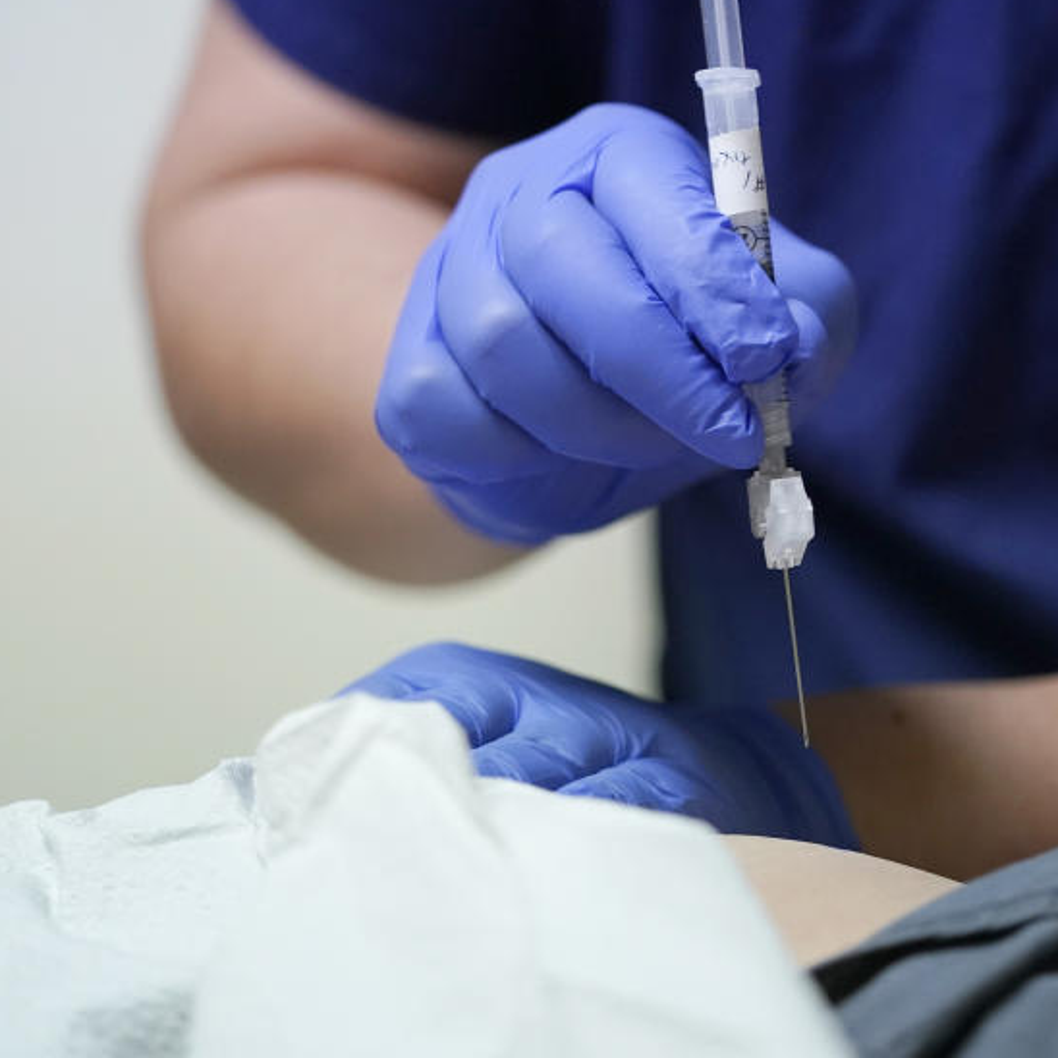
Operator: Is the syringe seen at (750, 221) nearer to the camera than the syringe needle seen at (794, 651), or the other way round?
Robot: syringe
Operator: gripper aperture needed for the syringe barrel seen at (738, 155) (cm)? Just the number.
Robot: 0.9
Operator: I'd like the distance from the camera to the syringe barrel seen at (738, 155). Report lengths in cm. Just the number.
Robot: 44.1
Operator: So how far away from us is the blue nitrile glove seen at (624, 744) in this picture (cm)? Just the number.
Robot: 44.0
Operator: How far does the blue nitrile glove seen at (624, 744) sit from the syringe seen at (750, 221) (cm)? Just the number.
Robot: 9.8
